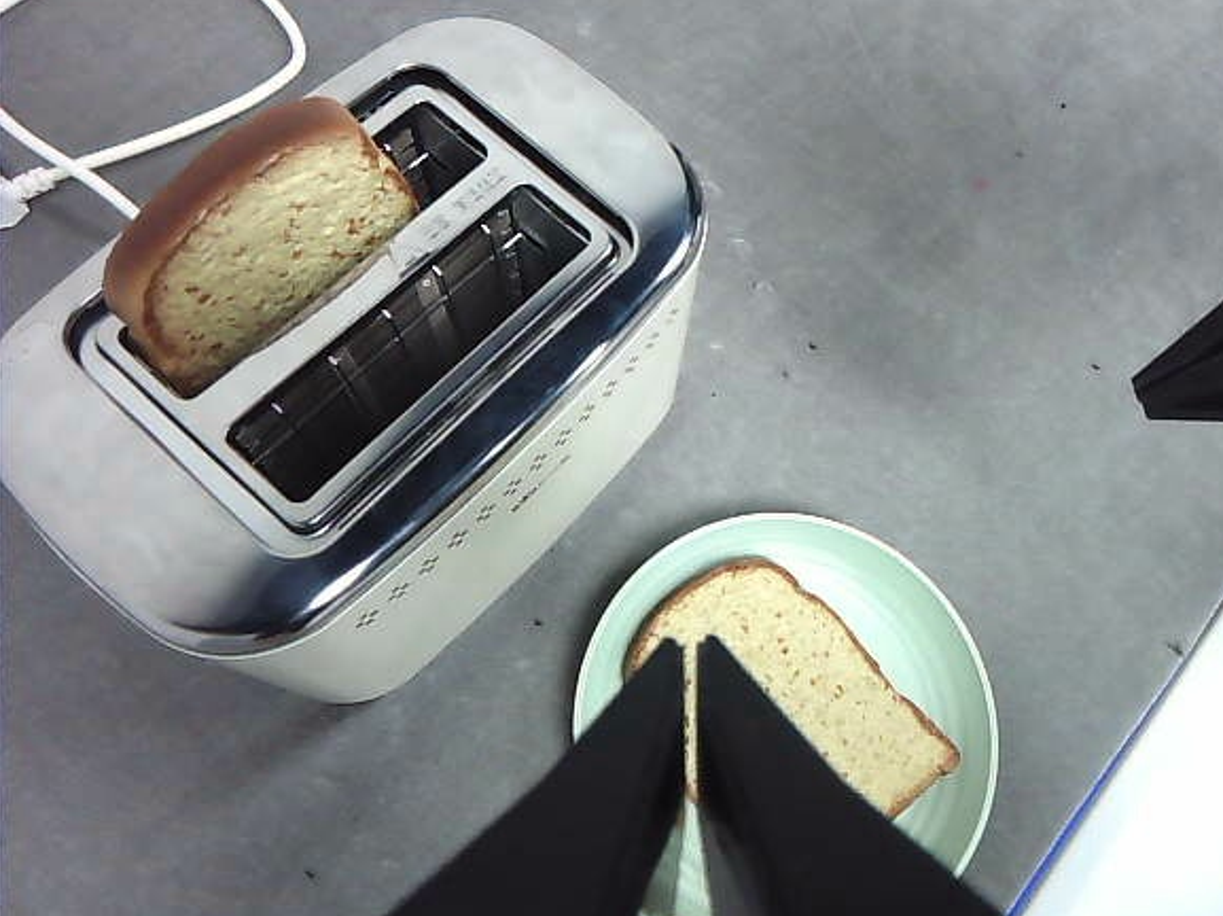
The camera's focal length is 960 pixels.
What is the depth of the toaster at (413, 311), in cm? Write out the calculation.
Real size ≈ 25.0 cm
Edge pixels: (107, 601), (632, 106)
Apparent size = √((632 - 107)² + (601 - 106)²) = 722 px
Distance = focal length · real size / apparent size = 960 · 25.0 / 722 = 33.2 cm
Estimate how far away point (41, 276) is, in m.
0.526
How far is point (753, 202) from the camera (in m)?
0.589
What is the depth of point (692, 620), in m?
0.444
